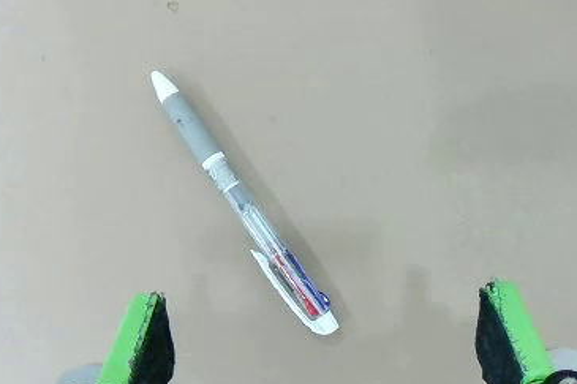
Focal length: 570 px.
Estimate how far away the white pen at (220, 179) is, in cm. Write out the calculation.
True size ≈ 13.7 cm
Endpoints: (152, 82), (330, 334)
Size in the image = √((330 − 152)² + (334 − 82)²) = 309 px
Distance = focal length × true size / size in the image = 570 × 13.7 / 309 = 25.3 cm
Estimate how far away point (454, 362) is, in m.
0.231
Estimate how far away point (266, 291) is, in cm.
24.5
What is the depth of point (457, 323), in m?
0.233
